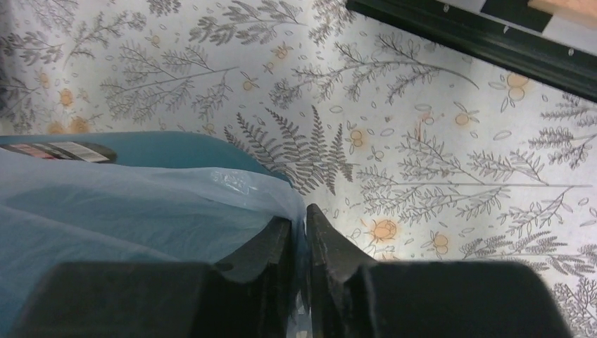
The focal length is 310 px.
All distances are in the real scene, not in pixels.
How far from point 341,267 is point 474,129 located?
197mm

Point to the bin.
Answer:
(176,149)

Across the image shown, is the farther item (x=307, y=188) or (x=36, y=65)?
(x=36, y=65)

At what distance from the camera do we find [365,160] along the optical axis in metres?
0.25

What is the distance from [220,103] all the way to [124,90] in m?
0.12

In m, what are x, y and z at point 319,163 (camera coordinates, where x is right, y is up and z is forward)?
(0.015, 0.008, 0.265)

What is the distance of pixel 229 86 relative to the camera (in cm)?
27.7

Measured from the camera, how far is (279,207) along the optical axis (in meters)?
0.13

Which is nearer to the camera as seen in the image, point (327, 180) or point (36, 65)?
point (327, 180)

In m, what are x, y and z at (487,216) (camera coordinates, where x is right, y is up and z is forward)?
(0.142, -0.034, 0.230)

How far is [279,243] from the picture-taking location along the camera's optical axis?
0.09 metres

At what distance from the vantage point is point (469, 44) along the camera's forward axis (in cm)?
20.3

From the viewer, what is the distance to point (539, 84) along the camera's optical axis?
203mm

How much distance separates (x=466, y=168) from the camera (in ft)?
0.75

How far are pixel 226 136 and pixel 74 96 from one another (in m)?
0.20

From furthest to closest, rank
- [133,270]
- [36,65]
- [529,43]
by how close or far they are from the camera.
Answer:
[36,65], [529,43], [133,270]

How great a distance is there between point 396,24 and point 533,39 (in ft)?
0.28

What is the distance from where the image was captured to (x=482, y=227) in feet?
0.76
